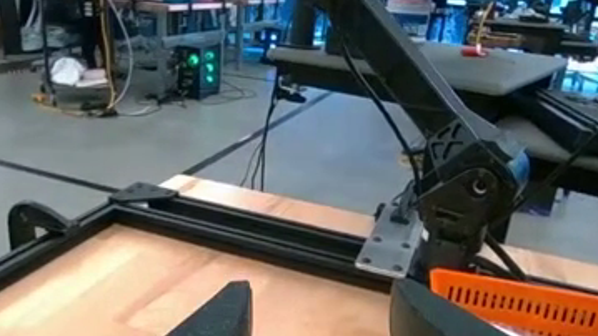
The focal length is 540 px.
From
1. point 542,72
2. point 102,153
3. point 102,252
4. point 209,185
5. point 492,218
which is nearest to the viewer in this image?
point 492,218

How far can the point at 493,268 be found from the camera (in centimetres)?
46.5

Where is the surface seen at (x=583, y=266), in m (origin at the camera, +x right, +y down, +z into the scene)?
(0.317, 0.112, 0.612)

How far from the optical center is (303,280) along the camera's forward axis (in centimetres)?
52.4

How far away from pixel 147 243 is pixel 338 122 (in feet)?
13.128

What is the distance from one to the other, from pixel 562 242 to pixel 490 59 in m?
1.834

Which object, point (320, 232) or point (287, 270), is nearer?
point (287, 270)

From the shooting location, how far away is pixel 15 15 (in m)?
5.052

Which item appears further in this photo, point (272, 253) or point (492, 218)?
point (272, 253)

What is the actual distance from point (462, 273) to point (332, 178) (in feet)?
9.130

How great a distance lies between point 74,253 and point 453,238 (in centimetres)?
36.8

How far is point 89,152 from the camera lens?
3.356m

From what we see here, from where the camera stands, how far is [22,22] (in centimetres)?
494.6

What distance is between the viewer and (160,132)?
3.878 meters

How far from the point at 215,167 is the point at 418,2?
2404 millimetres

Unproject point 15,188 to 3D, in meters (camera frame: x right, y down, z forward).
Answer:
(-1.480, 0.108, 2.720)

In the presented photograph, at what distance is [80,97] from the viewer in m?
4.307

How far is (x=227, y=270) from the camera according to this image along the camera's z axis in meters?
0.527

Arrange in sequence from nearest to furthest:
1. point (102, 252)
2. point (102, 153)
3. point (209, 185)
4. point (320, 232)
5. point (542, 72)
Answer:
point (102, 252), point (320, 232), point (209, 185), point (542, 72), point (102, 153)

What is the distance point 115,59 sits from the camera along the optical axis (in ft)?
14.667

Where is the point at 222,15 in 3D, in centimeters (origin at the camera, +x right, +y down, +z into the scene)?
(-73.0, -142.2, 513.0)

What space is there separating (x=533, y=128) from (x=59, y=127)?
11.721 ft

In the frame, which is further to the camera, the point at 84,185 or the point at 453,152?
the point at 84,185
